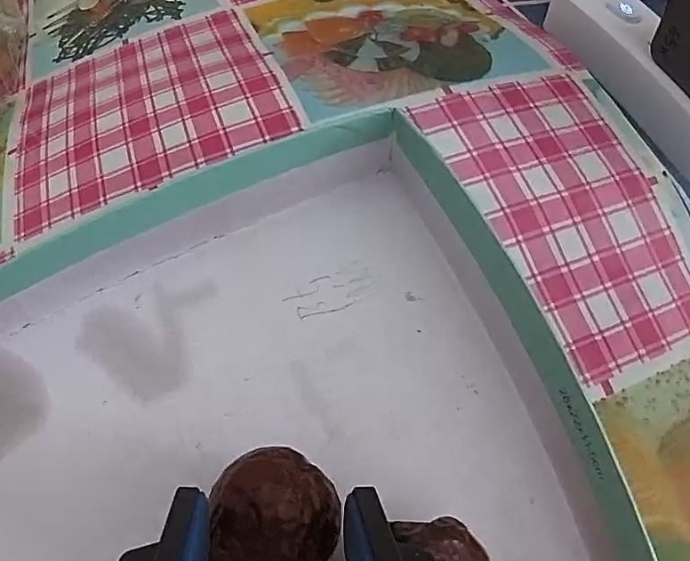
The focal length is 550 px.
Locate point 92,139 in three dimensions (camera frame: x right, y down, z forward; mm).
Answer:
(-106, -64, 213)

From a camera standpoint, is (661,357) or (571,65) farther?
(571,65)

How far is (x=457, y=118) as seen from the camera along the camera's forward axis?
0.206 metres

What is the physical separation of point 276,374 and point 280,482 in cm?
5.0

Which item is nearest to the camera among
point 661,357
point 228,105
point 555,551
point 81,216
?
point 555,551

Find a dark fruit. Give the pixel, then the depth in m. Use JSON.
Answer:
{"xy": [268, 539], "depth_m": 0.108}

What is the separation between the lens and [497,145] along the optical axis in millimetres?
201

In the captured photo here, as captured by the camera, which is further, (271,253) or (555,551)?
(271,253)

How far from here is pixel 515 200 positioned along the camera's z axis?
19.1cm

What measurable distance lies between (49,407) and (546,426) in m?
0.158

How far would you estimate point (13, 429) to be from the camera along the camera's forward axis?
0.155 meters

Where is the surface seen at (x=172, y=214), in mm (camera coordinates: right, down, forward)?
(-55, -22, 170)

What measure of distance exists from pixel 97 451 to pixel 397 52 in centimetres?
20.0

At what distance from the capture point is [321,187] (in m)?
0.188

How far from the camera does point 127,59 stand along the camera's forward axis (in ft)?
0.830

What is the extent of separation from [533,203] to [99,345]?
161 millimetres

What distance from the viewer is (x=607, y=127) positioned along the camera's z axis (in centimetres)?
20.6

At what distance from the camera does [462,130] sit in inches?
8.03
